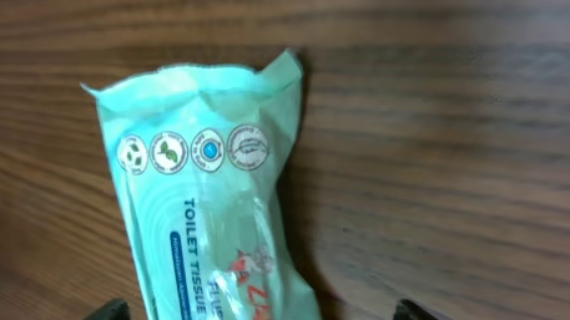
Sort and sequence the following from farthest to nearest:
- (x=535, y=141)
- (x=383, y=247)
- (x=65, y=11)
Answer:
(x=65, y=11) > (x=383, y=247) > (x=535, y=141)

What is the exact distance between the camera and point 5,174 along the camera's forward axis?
0.670 feet

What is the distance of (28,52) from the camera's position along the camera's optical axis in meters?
0.184

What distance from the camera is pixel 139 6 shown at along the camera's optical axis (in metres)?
0.160

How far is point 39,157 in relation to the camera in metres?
0.193

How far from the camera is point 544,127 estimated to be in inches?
4.85

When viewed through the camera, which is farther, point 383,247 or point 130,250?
point 130,250

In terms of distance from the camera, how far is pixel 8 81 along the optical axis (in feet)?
0.629

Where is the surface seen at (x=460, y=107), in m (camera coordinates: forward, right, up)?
(0.129, 0.054, 0.016)

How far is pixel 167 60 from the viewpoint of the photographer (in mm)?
160

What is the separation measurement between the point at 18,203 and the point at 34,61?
77 mm

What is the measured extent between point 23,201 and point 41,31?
88 millimetres

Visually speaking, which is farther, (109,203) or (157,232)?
(109,203)

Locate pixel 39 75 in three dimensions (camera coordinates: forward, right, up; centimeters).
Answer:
(18.4, -11.6, 4.0)

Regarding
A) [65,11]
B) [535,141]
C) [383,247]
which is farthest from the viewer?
[65,11]

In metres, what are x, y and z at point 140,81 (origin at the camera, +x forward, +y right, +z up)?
(0.140, -0.051, 0.028)

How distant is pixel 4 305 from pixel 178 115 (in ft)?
0.619

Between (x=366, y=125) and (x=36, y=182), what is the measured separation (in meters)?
0.166

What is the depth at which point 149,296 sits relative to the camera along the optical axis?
0.145m

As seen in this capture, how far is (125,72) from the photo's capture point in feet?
0.550

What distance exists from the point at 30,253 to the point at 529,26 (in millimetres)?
243

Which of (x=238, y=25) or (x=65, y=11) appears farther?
(x=65, y=11)

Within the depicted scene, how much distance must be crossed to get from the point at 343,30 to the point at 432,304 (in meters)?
0.099
